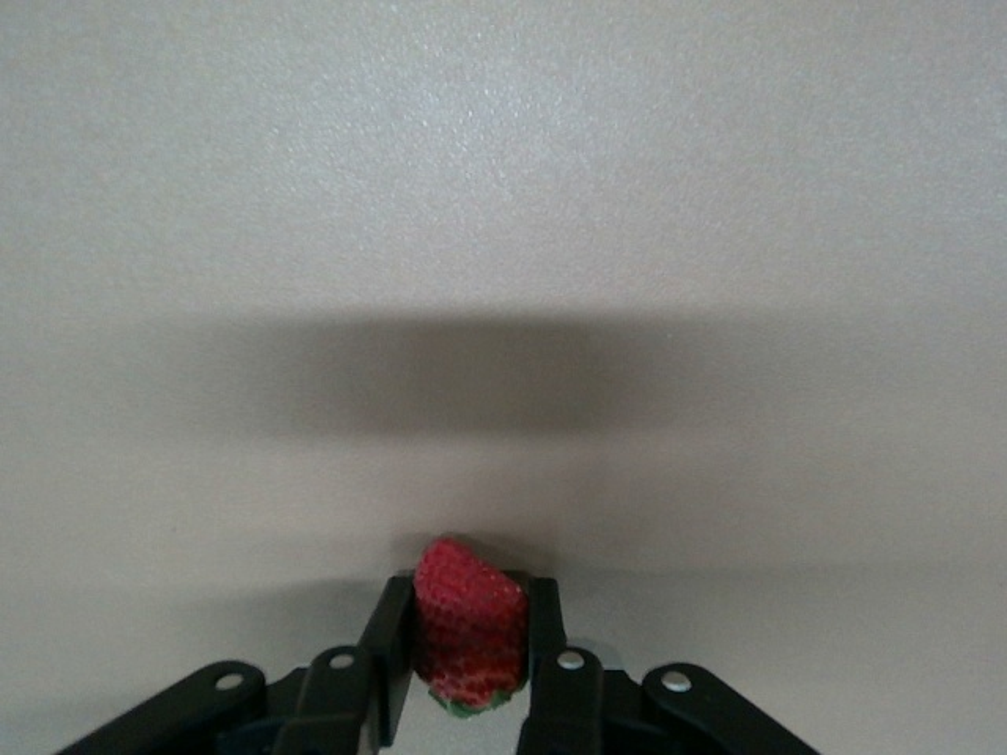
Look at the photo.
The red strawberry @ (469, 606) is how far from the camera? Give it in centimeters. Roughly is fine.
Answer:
14 cm
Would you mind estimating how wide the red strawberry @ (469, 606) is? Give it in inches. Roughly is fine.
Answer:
1 in
